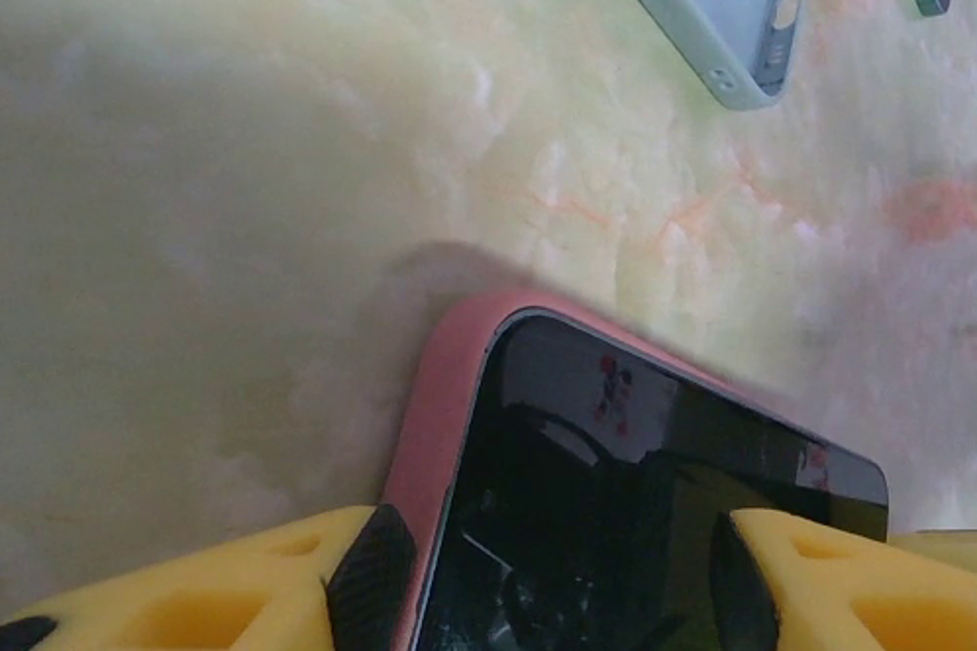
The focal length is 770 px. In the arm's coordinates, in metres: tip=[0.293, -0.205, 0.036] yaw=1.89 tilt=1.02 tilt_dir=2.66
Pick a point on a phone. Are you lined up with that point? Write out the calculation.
Phone: pixel (571, 459)
Where the gripper would land if it went straight down: (490, 488)
Gap right in the image ~ 0.015 m
Gap up in the image ~ 0.002 m
Image right, in the arm's axes = (cos(yaw), sin(yaw)) = (cos(1.89), sin(1.89)) = (-0.314, 0.949)
Image up, in the arm's axes = (-sin(yaw), cos(yaw)) = (-0.949, -0.314)
Move = gap right * image right + gap up * image up = 0.015 * (-0.314, 0.949) + 0.002 * (-0.949, -0.314) = (-0.007, 0.014) m
Goal = tip + move = (0.293, -0.205) + (-0.007, 0.014) = (0.286, -0.191) m
Distance to move = sqrt((-0.007)**2 + 0.014**2) = 0.016 m
Lined up (within 0.02 m)? 0.016 < 0.02, so yes
